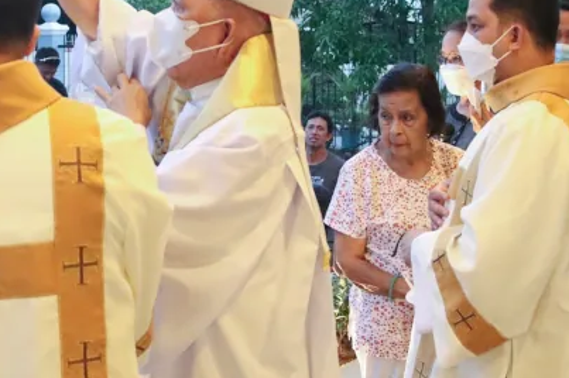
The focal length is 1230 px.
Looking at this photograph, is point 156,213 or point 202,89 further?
point 202,89

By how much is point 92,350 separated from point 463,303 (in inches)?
54.4

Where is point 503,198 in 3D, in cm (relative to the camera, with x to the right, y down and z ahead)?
(58, 2, 338)

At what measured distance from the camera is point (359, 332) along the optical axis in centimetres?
425

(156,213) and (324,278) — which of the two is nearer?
(156,213)

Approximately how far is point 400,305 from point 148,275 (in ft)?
6.15

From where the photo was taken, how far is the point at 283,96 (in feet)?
10.2

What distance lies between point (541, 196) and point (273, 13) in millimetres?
879

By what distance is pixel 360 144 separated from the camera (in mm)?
12069

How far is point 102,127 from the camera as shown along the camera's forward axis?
229 centimetres

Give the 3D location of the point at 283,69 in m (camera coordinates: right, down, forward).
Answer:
(0.00, -0.30, 3.16)

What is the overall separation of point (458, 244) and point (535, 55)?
0.61 m

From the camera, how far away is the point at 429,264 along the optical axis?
3.47 metres

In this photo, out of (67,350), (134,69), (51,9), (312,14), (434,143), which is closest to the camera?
(67,350)

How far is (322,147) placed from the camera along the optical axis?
7.42 metres

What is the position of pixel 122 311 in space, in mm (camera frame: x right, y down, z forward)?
(-309, 234, 2347)

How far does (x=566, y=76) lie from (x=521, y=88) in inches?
5.7

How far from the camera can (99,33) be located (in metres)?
3.37

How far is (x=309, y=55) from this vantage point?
37.4ft

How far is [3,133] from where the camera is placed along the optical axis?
2.23m

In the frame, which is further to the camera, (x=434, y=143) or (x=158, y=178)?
(x=434, y=143)

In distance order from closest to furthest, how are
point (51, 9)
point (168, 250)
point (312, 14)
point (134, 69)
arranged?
point (168, 250), point (134, 69), point (312, 14), point (51, 9)

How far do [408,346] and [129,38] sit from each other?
1.47 meters
